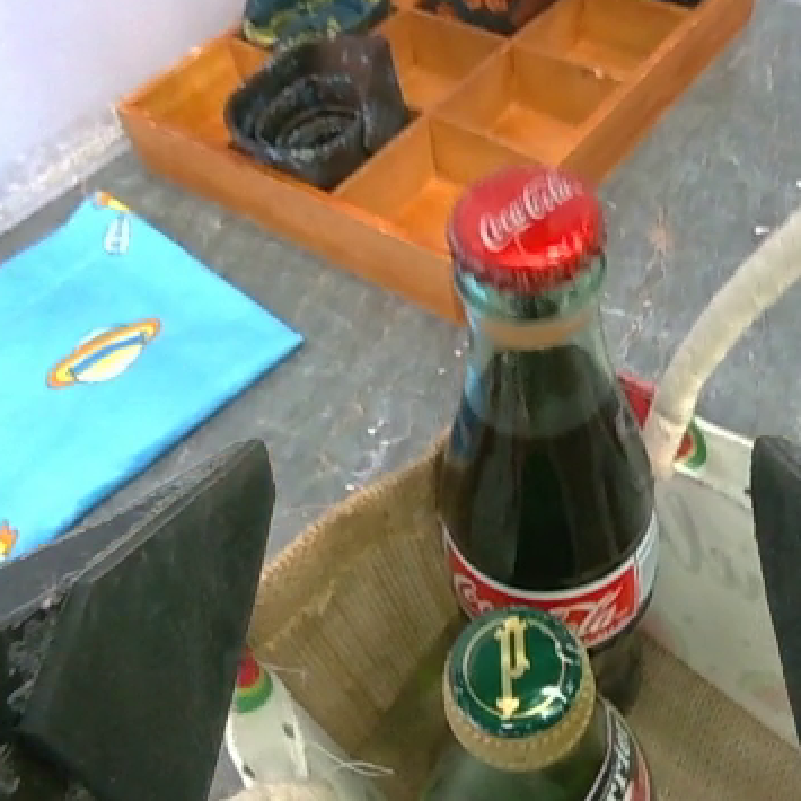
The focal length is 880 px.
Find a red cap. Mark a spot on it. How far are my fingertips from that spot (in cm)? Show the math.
Where the fingertips would meet: at (507, 457), depth ≈ 14.9 cm
Red cap: at (524, 231), depth ≈ 14.9 cm
Ahead = object depth − fingertip depth = 14.9 − 14.9 = 0.0 cm
Right of the fingertips ≈ 0.3 cm
Down from the fingertips ≈ -3.8 cm
Distance = √(ahead² + right² + down²) = √(0.0² + 0.3² + (-3.8)²) = 3.8 cm
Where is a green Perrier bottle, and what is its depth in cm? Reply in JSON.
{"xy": [540, 795], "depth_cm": 18.3}
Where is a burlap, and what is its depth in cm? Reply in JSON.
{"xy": [355, 614], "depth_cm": 25.3}
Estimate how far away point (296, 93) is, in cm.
50.9
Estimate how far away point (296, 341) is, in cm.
45.0
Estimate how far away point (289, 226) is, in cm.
49.6
